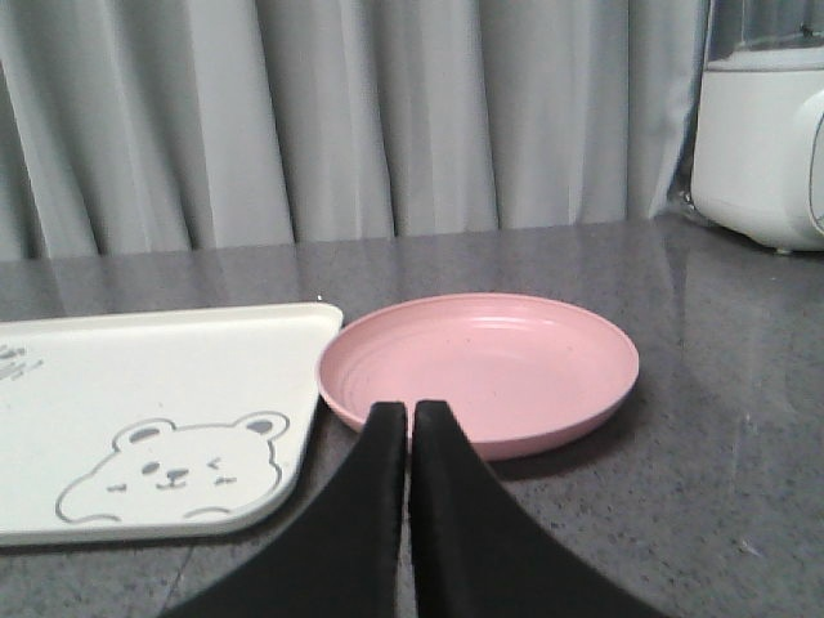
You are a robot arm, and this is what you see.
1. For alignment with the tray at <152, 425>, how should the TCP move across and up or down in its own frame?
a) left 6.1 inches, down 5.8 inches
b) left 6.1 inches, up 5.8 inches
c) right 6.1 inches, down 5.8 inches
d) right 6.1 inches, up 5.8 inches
a)
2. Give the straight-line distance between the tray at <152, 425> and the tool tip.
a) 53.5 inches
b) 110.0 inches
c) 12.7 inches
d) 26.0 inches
c)
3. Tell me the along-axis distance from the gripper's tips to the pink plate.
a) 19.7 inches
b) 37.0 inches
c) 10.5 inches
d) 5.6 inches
c)
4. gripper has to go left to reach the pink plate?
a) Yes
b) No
b)
